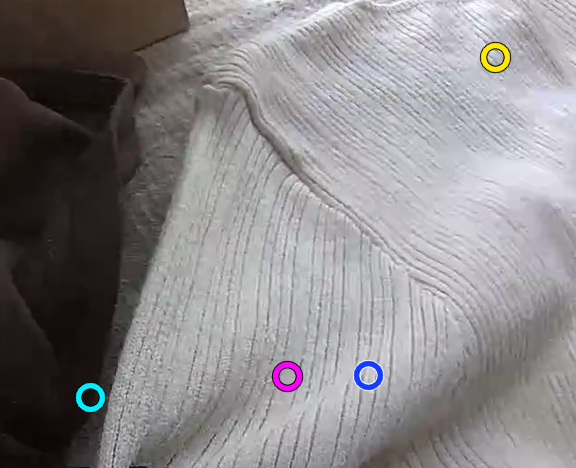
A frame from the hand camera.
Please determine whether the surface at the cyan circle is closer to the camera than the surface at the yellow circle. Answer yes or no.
yes
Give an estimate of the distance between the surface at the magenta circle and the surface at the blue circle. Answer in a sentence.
It comes to 1.9 cm.
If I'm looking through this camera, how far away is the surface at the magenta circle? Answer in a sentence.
It's roughly 12.1 cm from the lens.
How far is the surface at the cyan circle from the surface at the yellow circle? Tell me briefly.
Around 21.4 cm.
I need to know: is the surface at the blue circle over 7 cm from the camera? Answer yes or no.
yes
